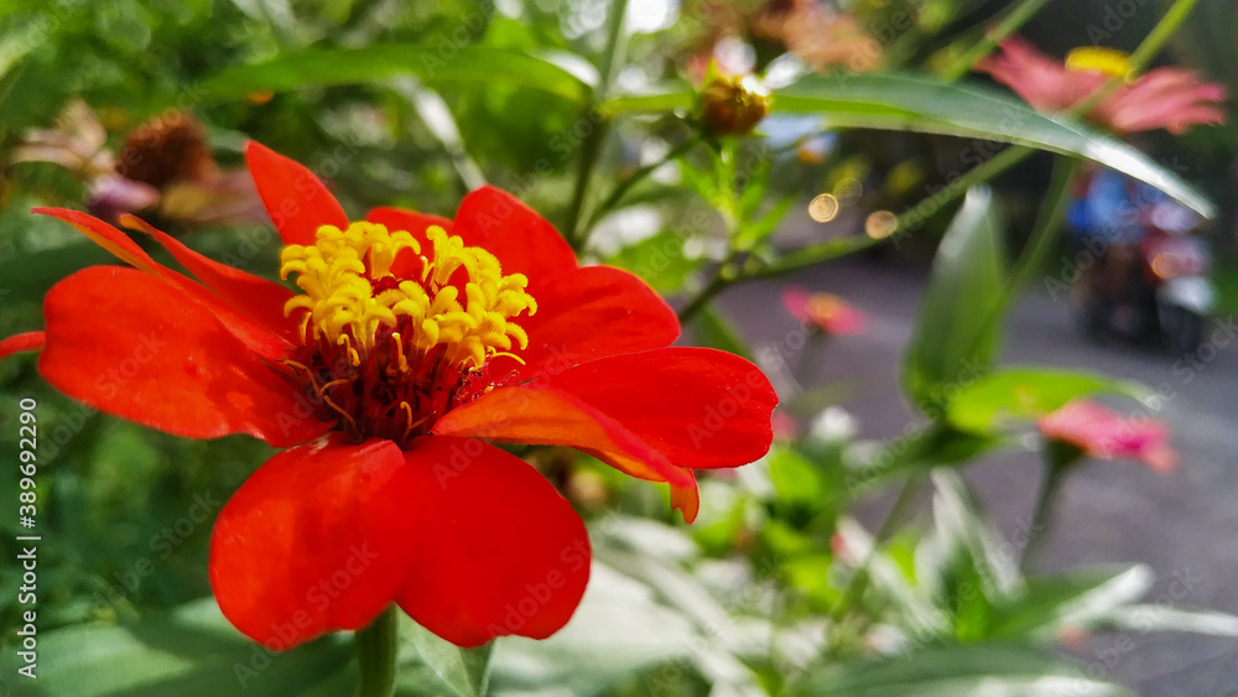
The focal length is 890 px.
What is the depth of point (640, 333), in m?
0.081
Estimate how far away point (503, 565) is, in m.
0.062
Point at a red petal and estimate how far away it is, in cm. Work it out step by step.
Pixel: (162, 360)
Edges: (43, 303), (321, 432)
Apparent size = √((321 − 43)² + (432 − 303)²) = 306 px
Real size ≈ 2.2 cm
Distance from the camera = focal length × real size / apparent size = 890 × 2.2 / 306 = 6.4 cm
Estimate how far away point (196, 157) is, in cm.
11.6
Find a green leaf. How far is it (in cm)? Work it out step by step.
Pixel: (940, 118)
Edges: (613, 98), (1212, 207)
Apparent size = √((1212 − 613)² + (207 − 98)²) = 609 px
Real size ≈ 6.6 cm
Distance from the camera = focal length × real size / apparent size = 890 × 6.6 / 609 = 9.6 cm
